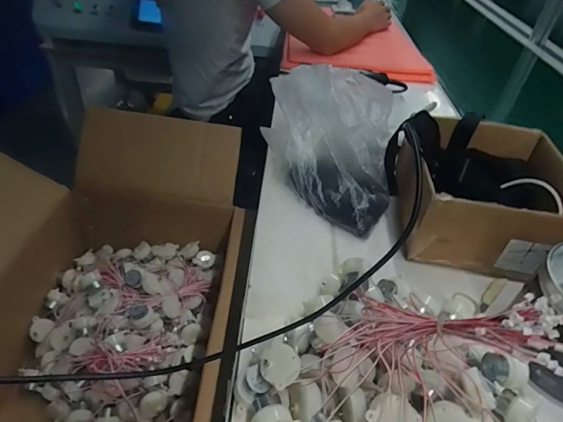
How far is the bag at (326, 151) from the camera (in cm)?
57.4
